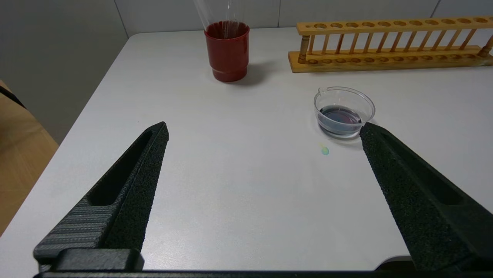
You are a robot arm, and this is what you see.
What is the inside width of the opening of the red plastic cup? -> 7 cm
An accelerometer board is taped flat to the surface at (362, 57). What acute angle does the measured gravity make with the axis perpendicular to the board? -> 1 degree
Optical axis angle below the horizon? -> 48 degrees
